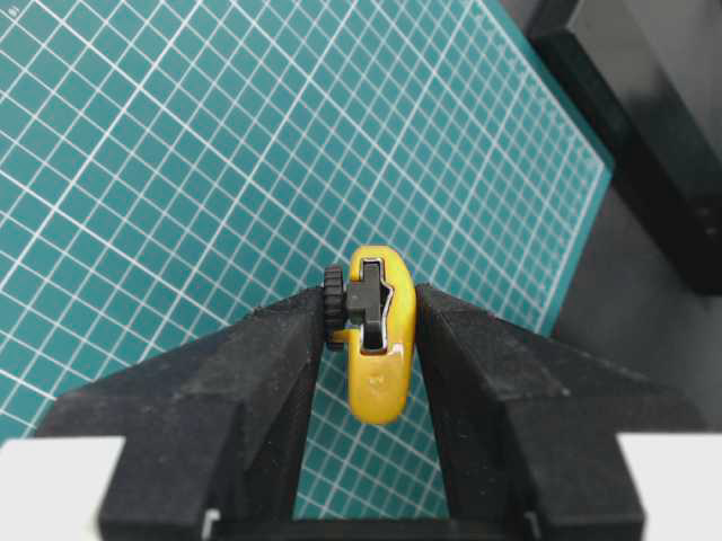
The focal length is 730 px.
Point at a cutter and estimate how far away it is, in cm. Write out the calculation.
Location: (378, 361)
Edges: (369, 423), (376, 246)
Size in the image = sqrt((376 - 369)^2 + (423 - 246)^2) = 177 px
Actual size ≈ 3.6 cm
Depth = focal length * actual size / size in the image = 730 * 3.6 / 177 = 14.8 cm
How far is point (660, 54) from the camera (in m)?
0.43
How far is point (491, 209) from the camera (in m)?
0.34
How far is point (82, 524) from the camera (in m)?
0.07
